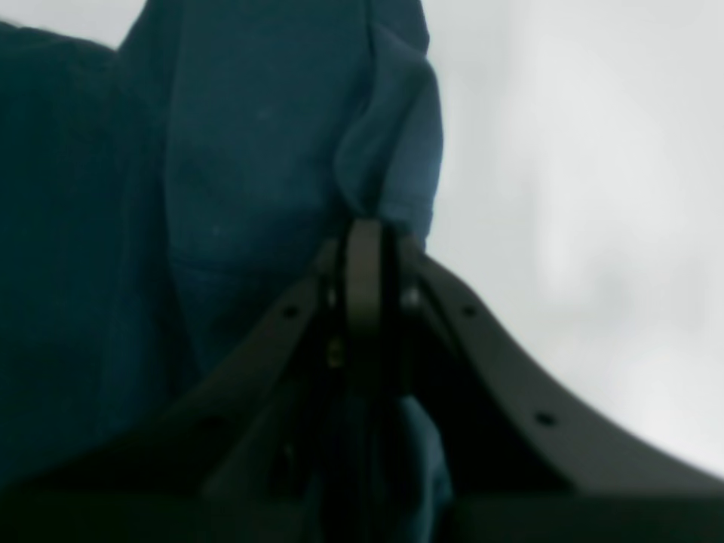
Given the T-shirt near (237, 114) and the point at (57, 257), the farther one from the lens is the point at (57, 257).
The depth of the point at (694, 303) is 180 millimeters.
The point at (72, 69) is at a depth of 173 millimeters.
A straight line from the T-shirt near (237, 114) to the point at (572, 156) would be 152 millimeters long.
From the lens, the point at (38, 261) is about 171 millimeters away.
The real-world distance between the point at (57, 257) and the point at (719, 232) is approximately 287 millimeters.
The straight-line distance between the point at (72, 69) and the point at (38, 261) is 79 millimeters.
